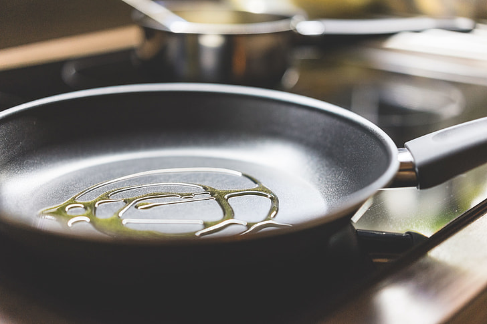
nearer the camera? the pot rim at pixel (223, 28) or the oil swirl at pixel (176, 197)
The oil swirl
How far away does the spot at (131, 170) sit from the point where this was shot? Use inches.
21.5 inches
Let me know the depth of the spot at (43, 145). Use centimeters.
55.6 centimeters
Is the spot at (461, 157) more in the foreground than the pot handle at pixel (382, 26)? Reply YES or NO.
YES
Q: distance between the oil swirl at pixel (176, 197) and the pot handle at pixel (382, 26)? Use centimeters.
32.4 centimeters
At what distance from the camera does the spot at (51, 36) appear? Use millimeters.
808 millimeters
